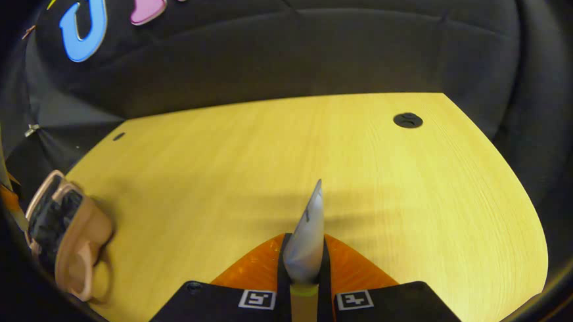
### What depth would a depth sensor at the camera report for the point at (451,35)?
27.0 centimetres

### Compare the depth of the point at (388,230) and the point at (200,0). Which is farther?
The point at (200,0)

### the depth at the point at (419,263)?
15.2 centimetres

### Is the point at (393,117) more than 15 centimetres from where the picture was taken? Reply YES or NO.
YES

